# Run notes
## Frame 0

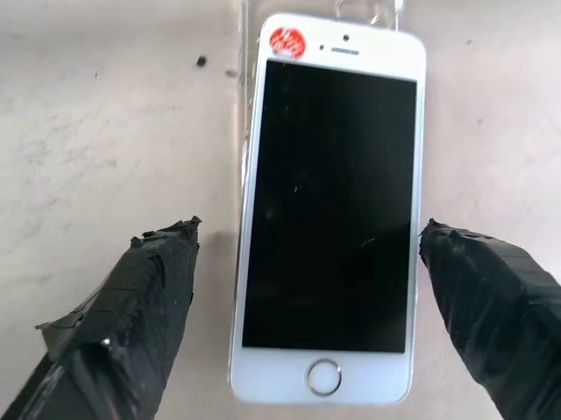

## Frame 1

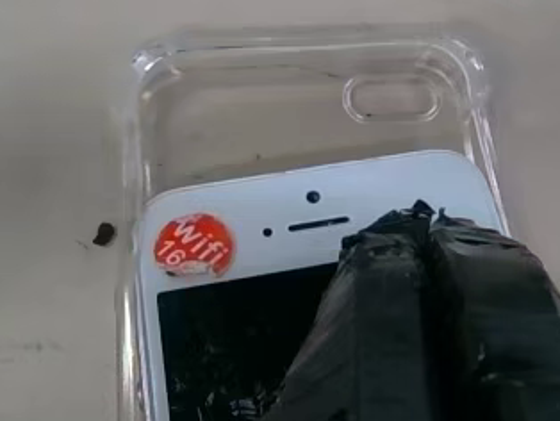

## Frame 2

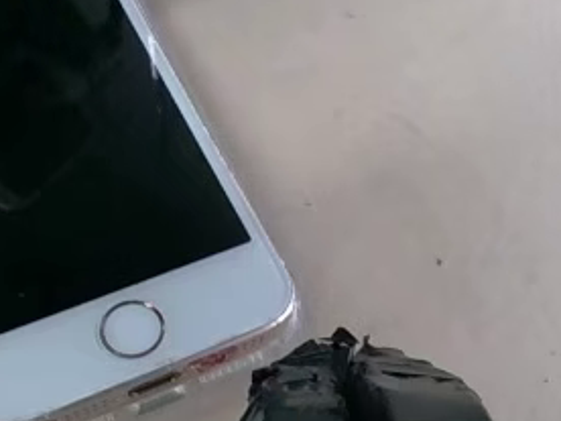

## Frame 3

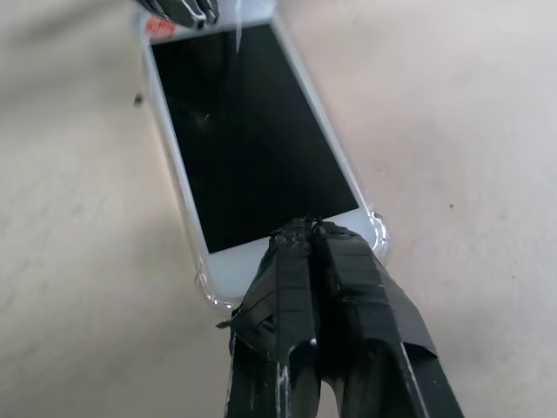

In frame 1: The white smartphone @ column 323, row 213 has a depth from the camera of 4.1 inches.
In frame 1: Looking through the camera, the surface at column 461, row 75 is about 4.8 inches away.
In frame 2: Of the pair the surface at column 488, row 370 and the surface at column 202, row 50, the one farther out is the surface at column 202, row 50.
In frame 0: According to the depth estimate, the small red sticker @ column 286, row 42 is 4.2 inches from the camera.
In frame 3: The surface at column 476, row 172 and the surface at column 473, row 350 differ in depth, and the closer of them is the surface at column 473, row 350.
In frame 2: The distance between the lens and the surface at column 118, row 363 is 5.1 inches.
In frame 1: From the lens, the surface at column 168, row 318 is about 3.9 inches away.
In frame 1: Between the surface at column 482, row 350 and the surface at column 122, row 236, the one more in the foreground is the surface at column 482, row 350.
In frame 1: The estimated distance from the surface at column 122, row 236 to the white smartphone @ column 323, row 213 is 1.3 inches.
